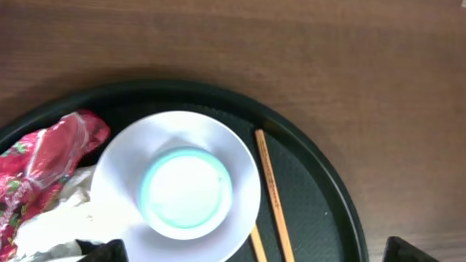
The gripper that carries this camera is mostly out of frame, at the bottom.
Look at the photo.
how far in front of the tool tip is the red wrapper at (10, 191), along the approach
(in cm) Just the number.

11.9

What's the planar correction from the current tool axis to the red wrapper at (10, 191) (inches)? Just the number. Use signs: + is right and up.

[-7.3, -2.4]

